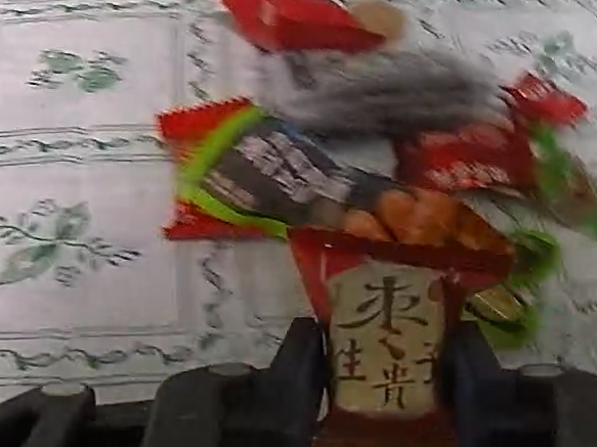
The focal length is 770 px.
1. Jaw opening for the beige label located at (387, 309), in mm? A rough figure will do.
20
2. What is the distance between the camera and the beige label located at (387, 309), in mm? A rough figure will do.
144
